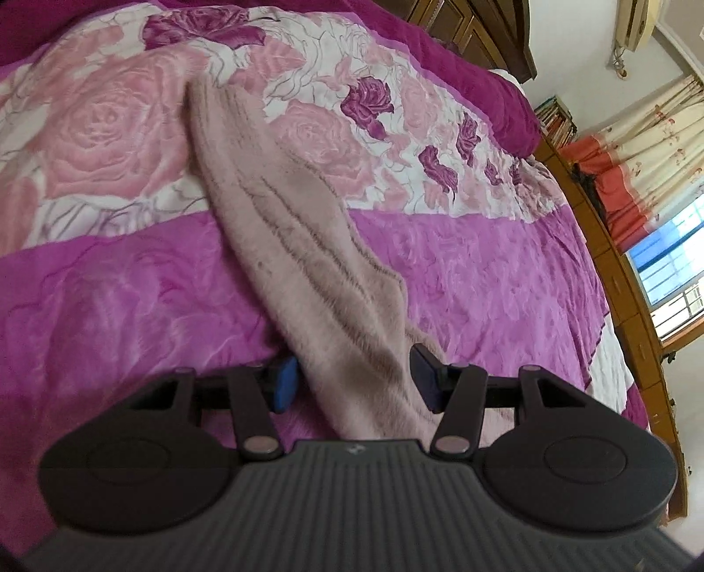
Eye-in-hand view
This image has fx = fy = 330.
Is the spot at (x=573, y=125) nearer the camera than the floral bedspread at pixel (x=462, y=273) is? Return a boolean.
False

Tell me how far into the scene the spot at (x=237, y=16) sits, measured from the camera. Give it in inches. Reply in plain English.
In this image, the depth of the spot at (x=237, y=16) is roughly 8.5 in.

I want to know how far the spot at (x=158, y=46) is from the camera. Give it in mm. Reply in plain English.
Along the camera's viewing axis, the spot at (x=158, y=46) is 164 mm out.

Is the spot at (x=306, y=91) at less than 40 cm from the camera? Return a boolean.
True

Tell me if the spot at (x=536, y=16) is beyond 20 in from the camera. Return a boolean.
True

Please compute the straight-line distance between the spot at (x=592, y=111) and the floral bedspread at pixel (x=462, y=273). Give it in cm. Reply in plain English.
The 3D distance between the spot at (x=592, y=111) and the floral bedspread at pixel (x=462, y=273) comes to 277.4 cm.

